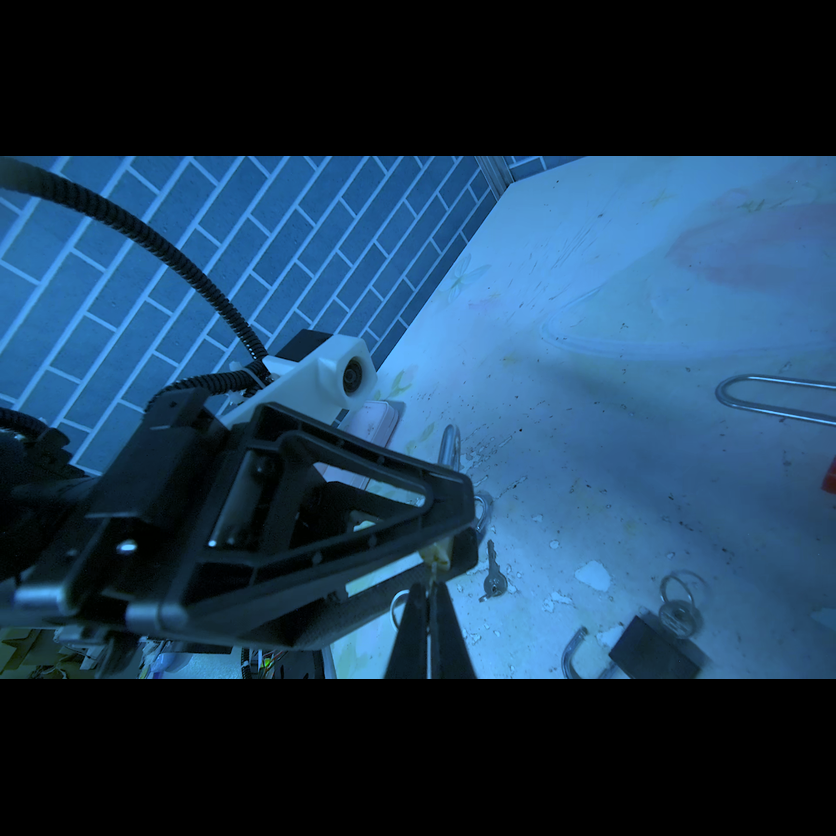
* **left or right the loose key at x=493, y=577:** Right.
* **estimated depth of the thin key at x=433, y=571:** 4.5 in.
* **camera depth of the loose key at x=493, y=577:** 9.7 in.
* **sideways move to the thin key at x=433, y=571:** Right 0.2 in.
